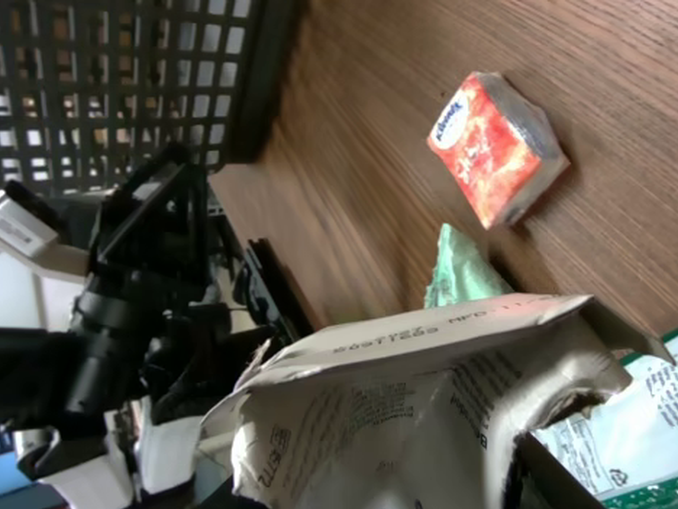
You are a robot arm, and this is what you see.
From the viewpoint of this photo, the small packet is 10in away.
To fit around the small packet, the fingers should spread 2in.
